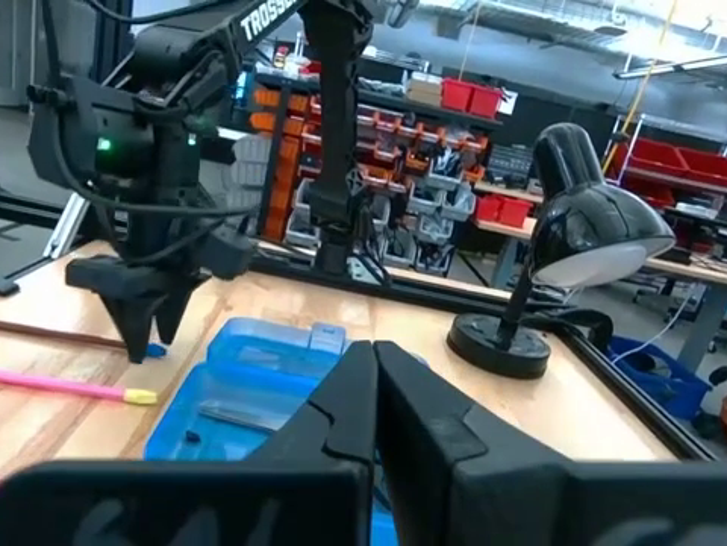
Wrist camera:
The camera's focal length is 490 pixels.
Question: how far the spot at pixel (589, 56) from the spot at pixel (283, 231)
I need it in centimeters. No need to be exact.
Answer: 374 cm

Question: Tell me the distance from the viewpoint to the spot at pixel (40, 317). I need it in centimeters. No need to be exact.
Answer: 45 cm

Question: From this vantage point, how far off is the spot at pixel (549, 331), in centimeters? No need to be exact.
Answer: 77 cm

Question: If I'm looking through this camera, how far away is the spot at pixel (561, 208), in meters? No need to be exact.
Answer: 0.48 m

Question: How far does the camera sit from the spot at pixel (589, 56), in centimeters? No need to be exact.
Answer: 470 cm

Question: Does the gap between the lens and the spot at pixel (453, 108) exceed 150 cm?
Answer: yep

